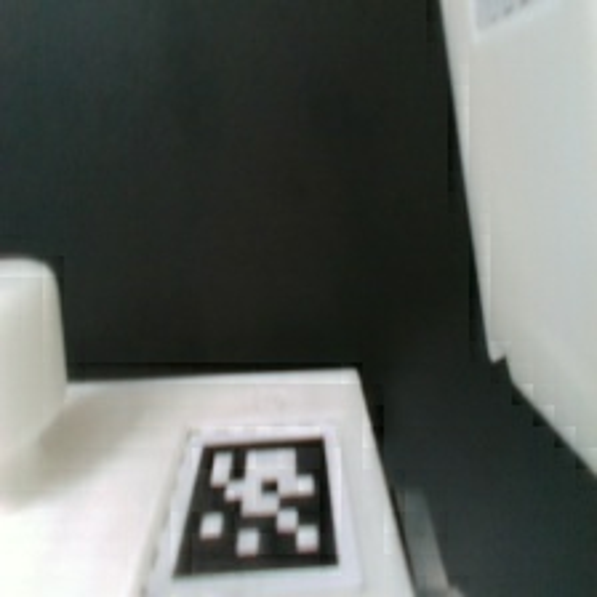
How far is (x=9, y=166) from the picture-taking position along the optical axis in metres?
0.088

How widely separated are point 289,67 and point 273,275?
0.082 feet

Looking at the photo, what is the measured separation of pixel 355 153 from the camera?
90 millimetres

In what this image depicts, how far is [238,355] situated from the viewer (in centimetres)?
9.4

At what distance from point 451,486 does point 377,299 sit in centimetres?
3.1

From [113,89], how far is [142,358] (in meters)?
0.033

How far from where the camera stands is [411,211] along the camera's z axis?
0.092 metres

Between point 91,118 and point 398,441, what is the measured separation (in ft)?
0.254

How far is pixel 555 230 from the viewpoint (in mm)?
63

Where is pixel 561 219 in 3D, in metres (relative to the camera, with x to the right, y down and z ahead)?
(0.037, -0.006, 0.061)

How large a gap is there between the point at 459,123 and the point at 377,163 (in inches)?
0.70

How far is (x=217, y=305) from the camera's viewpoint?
3.65 inches

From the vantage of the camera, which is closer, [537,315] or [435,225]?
[537,315]

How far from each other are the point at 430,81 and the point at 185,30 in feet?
0.168

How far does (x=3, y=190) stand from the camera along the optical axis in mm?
89

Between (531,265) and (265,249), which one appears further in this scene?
(265,249)

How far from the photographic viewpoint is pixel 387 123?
0.089m

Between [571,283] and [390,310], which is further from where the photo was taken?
[390,310]

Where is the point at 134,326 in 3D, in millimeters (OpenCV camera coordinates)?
(-37, 4, 93)

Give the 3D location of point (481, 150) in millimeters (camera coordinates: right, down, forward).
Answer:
(34, -16, 82)

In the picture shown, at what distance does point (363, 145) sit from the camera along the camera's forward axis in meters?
0.090
